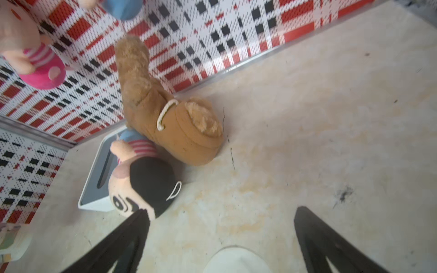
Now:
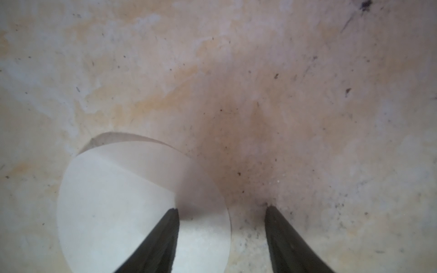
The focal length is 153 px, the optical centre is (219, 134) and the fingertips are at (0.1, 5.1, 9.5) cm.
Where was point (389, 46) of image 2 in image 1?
[361, 220]
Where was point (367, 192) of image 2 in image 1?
out of view
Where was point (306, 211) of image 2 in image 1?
out of view
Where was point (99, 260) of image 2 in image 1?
out of view
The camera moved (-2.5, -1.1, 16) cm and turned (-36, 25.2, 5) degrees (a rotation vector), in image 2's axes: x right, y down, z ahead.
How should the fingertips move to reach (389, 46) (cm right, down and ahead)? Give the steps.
Match in image 1: (361, 220)
Lens distortion: small
Without the rotation = (361, 220) rotated by (36, -25.2, -5) degrees = (261, 102)
Shift in x = 261 − 389 = -128 px
Pixels from centre = 261 − 219 = 42 px
Depth = (focal length × move right − pixels from centre × move ahead) / shift = (153 × (-2.5) − 42 × 16) / (-128) = (-382.5 − 672) / (-128) = -1054.5 / (-128) = 8.2 cm
Right of the camera ≈ 9.1 cm
Down from the camera ≈ -4.4 cm
Offset = (right, down, depth) − fingertips = (9.1, -4.4, 8.2) − (0.1, 5.1, 9.5) = (9.0, -9.5, -1.3) cm
Between the fingers? no
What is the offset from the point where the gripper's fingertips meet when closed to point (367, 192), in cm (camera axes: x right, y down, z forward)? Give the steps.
Match in image 1: out of view, so can't triangulate
Estimated depth ≈ 9.5 cm
Right of the camera ≈ 9.1 cm
Down from the camera ≈ 3.4 cm
Offset = (right, down, depth) − fingertips = (9.1, 3.4, 9.5) − (0.1, 5.1, 9.5) = (9.0, -1.7, 0.0) cm
Between the fingers? no
